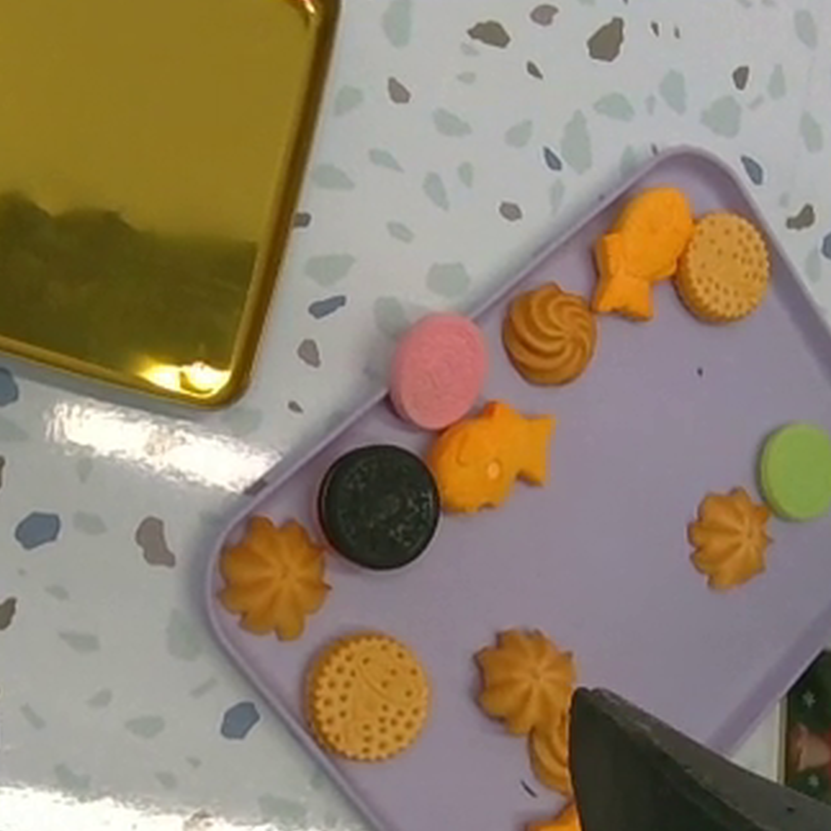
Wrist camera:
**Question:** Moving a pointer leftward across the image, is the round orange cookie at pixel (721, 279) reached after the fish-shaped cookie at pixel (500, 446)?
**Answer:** No

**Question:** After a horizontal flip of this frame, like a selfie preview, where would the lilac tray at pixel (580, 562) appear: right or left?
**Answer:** Left

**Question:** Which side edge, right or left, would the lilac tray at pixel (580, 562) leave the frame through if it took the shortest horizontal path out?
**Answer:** Right

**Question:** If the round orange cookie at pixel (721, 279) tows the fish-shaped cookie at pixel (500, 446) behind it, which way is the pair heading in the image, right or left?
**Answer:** Right

